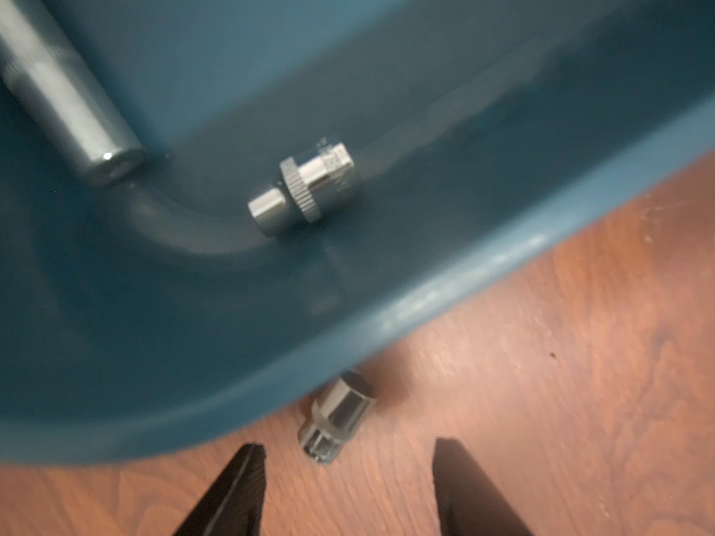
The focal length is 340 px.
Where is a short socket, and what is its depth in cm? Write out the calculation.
Pixel: (341, 408)
Edge pixels: (314, 400), (355, 431)
Apparent span = √((355 − 314)² + (431 − 400)²) = 51 px
Actual span ≈ 1.5 cm
Depth = focal length × actual span ÷ apparent span = 340 × 1.5 ÷ 51 = 10.0 cm
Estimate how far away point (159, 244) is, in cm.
9.7
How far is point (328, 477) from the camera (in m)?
0.122
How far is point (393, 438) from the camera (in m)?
0.120
